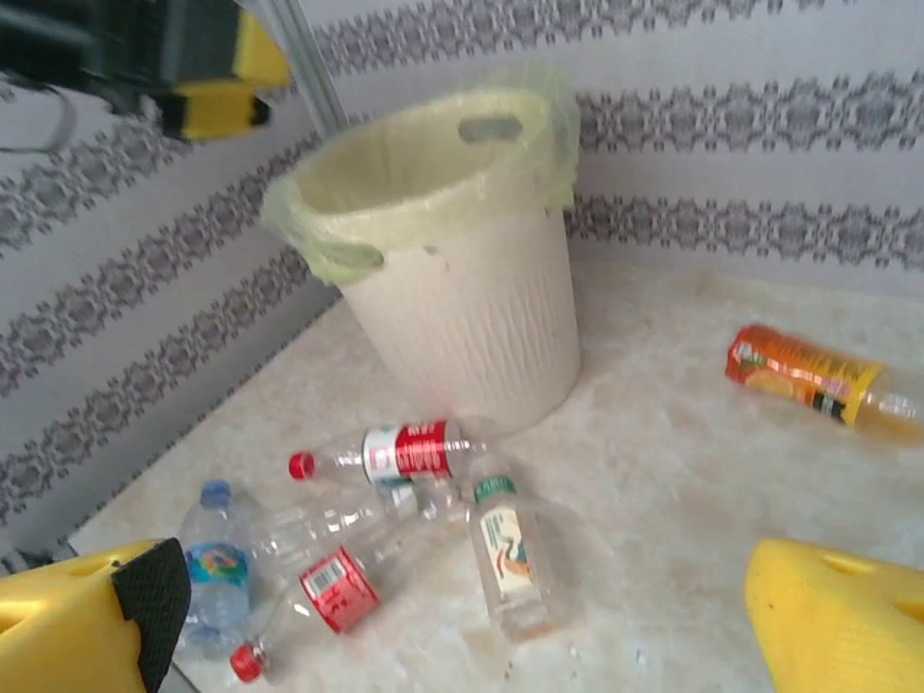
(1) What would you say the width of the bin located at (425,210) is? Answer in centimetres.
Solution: 25.3
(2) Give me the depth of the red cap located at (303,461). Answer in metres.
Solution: 0.630
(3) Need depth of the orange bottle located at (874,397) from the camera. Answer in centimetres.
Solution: 47.4
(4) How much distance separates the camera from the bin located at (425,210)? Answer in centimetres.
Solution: 43.7
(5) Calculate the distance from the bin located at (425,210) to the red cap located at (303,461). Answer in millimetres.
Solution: 334
